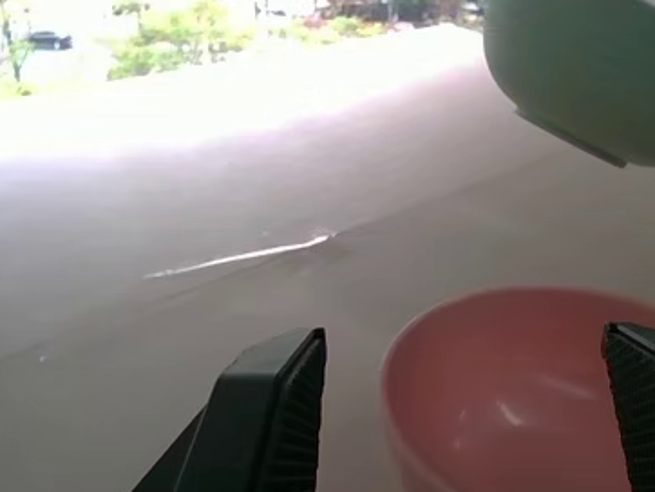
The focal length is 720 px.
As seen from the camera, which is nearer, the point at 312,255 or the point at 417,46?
the point at 312,255

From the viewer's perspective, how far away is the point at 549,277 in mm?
379

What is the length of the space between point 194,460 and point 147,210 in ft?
1.35

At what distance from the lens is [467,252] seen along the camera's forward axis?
41.0cm

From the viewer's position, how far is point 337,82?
0.72 m

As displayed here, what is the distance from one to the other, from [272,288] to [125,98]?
368 millimetres

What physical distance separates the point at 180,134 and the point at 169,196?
0.12m

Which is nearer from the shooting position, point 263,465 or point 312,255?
point 263,465

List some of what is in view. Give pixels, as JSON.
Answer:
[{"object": "pink bowl", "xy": [547, 431]}]

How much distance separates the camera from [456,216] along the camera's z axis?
453mm

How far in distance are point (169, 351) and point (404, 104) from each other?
0.40m

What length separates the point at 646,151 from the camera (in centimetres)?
26.4

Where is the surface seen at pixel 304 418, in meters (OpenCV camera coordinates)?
(-0.002, 0.020, 0.083)

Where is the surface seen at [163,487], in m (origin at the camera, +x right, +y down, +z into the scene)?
(-0.015, 0.023, 0.068)

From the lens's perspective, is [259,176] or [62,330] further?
[259,176]

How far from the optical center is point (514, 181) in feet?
1.65

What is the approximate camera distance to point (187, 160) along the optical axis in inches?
21.32

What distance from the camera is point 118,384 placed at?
1.025ft
